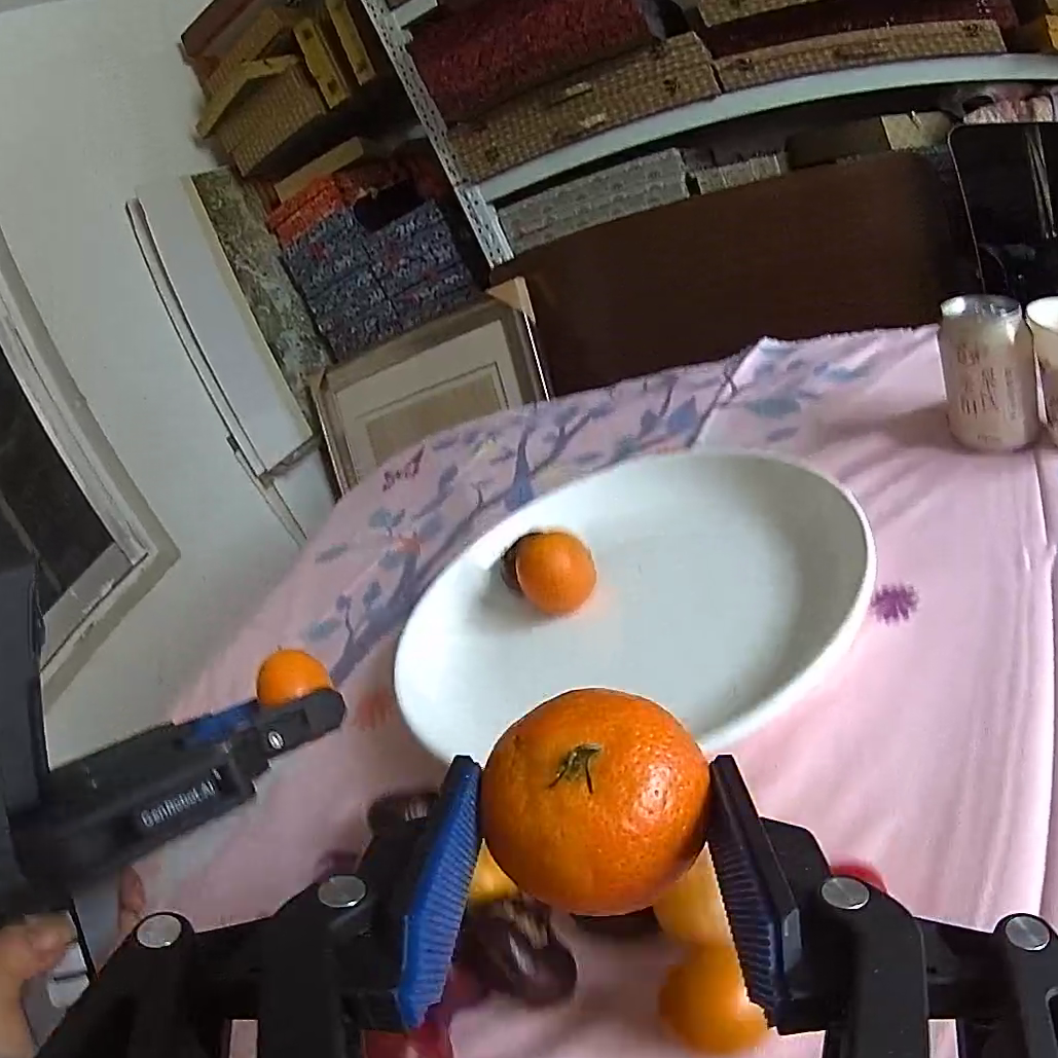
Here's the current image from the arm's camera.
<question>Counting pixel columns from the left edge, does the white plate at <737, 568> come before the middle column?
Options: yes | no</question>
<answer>no</answer>
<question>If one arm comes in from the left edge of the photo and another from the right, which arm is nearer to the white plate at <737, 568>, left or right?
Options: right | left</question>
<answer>right</answer>
